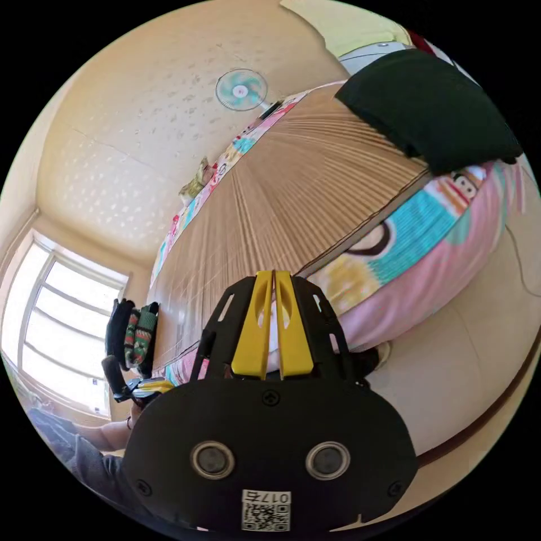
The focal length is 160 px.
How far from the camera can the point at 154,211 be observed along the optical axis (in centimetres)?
140.5

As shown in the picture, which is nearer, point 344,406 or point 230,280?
point 344,406

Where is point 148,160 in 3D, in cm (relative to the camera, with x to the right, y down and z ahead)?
(-119.7, -112.1, 100.8)

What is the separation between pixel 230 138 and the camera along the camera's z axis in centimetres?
111.3

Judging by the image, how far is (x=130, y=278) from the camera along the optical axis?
1605 mm

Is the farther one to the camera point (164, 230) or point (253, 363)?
point (164, 230)

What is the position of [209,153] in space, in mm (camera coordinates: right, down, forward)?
(-586, -1168, 1170)

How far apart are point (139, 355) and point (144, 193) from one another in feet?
5.299

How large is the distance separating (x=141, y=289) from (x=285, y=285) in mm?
2320

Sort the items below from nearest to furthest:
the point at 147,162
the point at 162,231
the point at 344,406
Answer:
the point at 344,406, the point at 147,162, the point at 162,231

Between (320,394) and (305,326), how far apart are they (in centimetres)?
3.6

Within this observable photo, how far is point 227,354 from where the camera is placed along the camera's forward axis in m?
0.062

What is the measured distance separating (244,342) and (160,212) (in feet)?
6.527

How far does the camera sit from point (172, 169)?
1.171 meters

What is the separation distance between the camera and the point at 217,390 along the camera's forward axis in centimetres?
4.5

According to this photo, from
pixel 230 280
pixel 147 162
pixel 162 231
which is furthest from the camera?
pixel 162 231

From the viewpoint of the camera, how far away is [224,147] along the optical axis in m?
1.172

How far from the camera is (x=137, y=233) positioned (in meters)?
1.521

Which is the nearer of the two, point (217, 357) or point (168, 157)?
point (217, 357)

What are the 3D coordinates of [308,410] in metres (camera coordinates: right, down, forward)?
(0.012, 0.044, 0.039)

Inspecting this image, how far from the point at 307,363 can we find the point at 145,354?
83.4cm

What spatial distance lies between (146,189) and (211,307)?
69.51 inches

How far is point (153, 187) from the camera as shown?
1223 mm
